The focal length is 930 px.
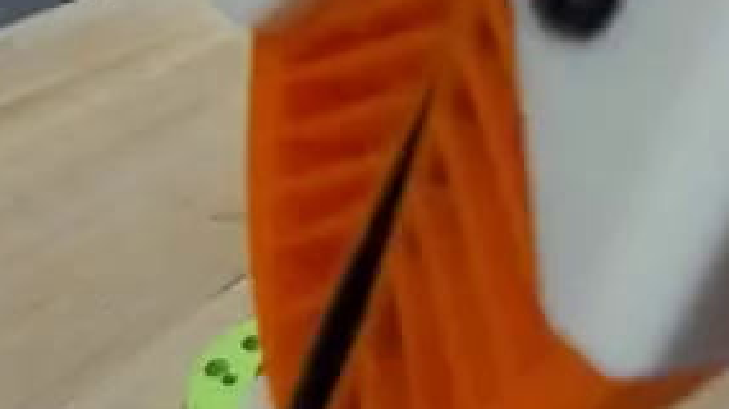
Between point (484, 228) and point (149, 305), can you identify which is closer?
point (484, 228)

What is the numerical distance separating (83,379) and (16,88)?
0.274 m

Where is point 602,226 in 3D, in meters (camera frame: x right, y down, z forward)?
(0.023, 0.002, 0.087)

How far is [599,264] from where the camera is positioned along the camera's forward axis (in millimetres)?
88

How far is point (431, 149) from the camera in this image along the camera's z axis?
12.0 cm

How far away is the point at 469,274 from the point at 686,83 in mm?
45

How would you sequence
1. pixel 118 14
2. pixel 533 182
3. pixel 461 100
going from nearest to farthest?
pixel 533 182 → pixel 461 100 → pixel 118 14

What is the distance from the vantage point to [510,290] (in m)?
0.108

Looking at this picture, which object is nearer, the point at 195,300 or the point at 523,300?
the point at 523,300

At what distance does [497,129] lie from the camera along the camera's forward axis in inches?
4.26

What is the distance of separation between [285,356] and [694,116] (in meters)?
0.087

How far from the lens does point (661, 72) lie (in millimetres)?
81

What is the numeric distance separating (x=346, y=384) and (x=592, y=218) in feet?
0.190

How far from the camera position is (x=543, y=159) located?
0.094 m

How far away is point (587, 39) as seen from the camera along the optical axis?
0.088 m

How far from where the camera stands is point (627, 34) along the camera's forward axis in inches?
3.29

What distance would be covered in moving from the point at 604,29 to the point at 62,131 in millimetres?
526

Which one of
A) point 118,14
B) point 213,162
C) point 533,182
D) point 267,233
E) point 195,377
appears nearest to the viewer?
point 533,182

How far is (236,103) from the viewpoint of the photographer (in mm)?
600

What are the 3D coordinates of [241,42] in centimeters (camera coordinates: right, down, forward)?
(-8.2, -11.1, 67.3)

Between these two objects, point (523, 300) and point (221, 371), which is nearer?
point (523, 300)

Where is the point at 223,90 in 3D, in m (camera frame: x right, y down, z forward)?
(-0.086, -0.071, 0.613)

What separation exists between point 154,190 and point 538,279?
44.4cm
